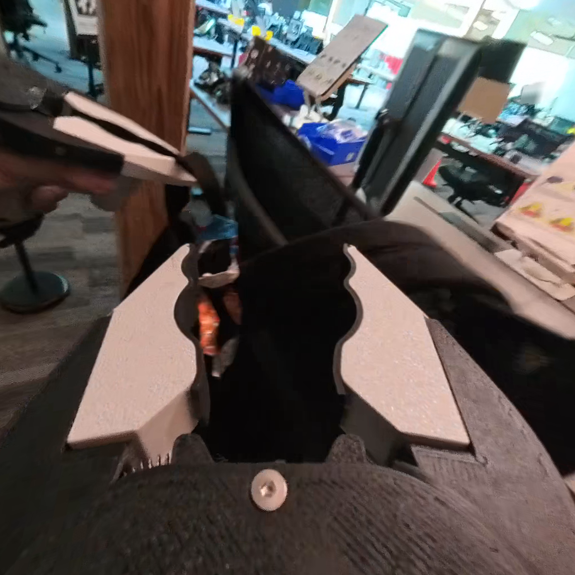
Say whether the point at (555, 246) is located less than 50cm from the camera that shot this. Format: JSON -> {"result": false}
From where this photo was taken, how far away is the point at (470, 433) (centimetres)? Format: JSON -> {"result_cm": 6.6}
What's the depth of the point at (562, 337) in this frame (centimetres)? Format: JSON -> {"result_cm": 13.5}
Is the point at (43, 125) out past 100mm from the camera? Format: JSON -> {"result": true}
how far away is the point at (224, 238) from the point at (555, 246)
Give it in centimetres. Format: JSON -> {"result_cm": 107.5}
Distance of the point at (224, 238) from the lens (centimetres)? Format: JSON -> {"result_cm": 22.5}
